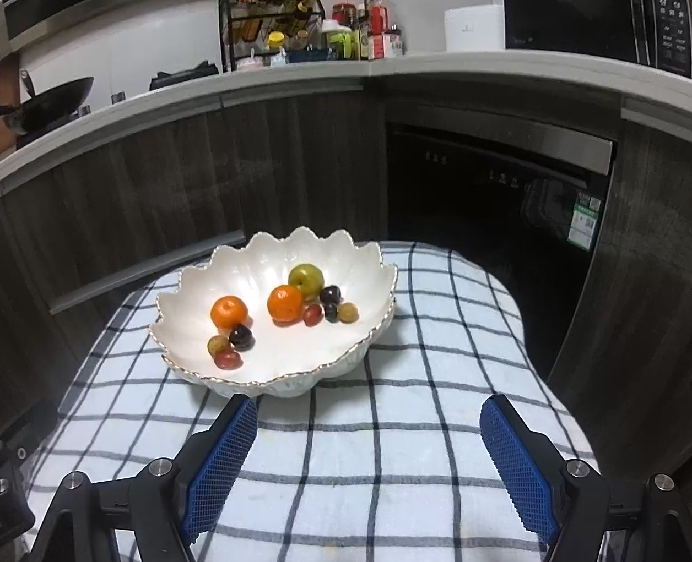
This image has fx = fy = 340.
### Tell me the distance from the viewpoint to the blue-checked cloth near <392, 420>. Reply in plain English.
Its depth is about 28.1 cm.

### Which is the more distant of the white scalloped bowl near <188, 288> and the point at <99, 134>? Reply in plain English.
I'd go with the point at <99, 134>.

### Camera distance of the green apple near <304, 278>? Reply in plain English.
It's roughly 41.7 cm from the lens.

